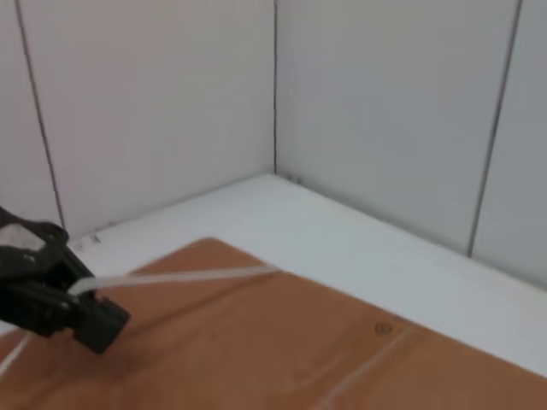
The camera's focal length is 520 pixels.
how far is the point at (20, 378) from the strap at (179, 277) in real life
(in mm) 216
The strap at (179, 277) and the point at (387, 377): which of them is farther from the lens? strap at (179, 277)
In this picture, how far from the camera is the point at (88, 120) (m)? 0.710
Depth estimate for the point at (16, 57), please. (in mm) 626
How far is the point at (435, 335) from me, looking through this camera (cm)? 57.9
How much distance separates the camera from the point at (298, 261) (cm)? 70.3
